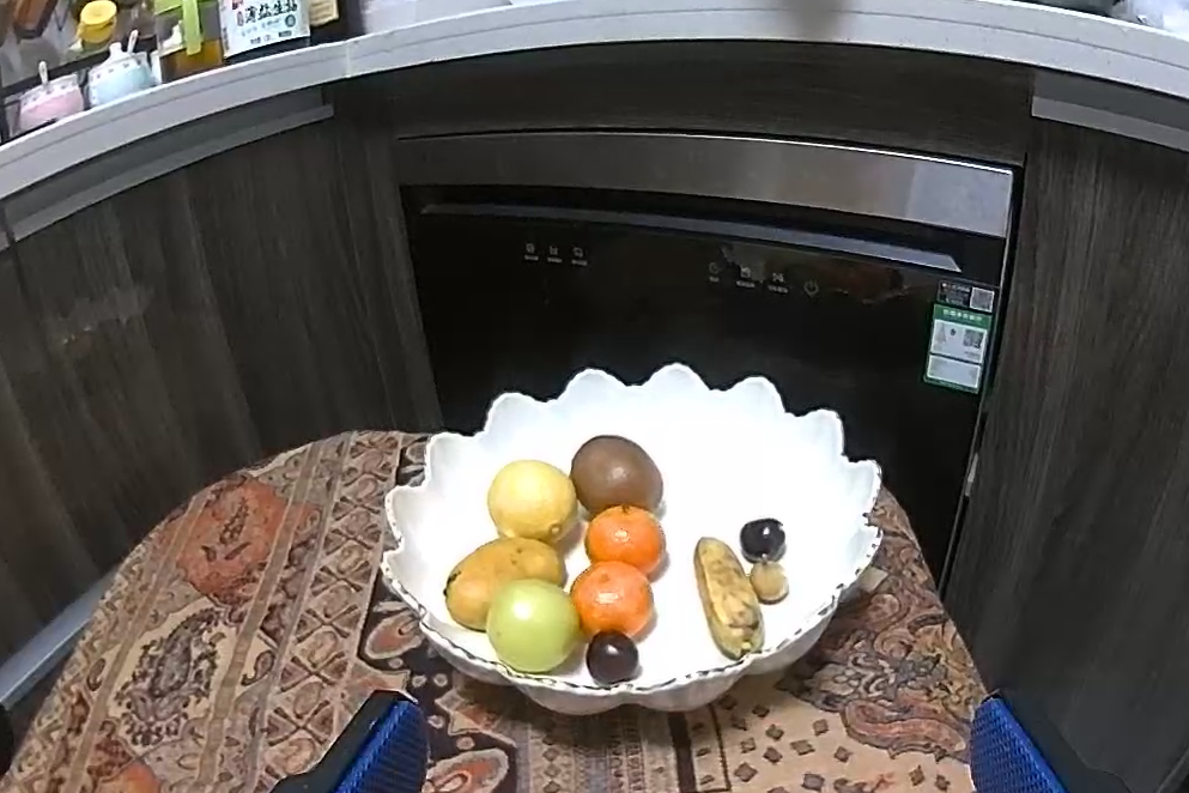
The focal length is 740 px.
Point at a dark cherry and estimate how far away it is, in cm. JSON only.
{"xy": [610, 655], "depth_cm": 36.6}
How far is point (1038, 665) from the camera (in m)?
0.653
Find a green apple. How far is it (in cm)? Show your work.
Pixel: (529, 623)
Edges: (486, 627), (580, 627)
Apparent span = 580 − 486 = 94 px
Real span ≈ 4.8 cm
Depth = focal length × real span ÷ apparent span = 740 × 4.8 ÷ 94 = 37.8 cm
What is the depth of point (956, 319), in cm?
51.3
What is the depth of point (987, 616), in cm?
64.9
